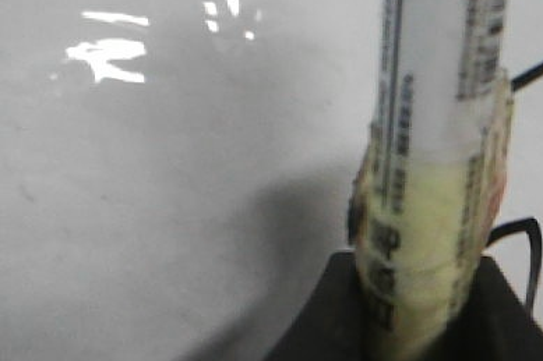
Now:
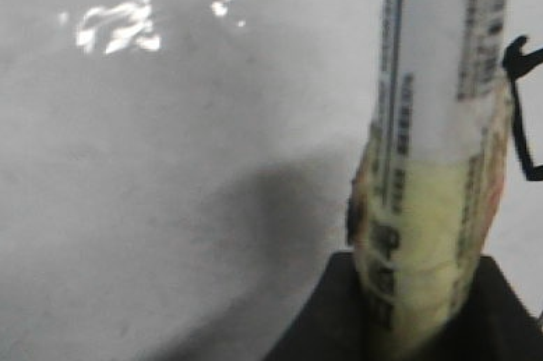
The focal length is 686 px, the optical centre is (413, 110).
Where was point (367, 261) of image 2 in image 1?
on the gripper
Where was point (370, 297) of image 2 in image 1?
on the gripper
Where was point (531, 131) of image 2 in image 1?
hidden
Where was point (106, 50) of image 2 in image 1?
out of view
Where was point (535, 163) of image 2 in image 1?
hidden
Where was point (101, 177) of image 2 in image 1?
out of view
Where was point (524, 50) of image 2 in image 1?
hidden
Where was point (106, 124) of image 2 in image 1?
out of view
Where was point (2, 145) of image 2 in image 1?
out of view
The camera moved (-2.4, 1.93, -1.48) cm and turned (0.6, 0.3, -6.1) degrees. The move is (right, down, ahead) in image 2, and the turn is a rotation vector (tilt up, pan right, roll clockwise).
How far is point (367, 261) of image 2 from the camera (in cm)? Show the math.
Same point in image 1: it moves with the camera, so can't triangulate
Estimated depth ~ 9.1 cm
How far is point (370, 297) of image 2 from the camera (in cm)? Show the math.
Same point in image 1: it moves with the camera, so can't triangulate
Estimated depth ~ 9.3 cm
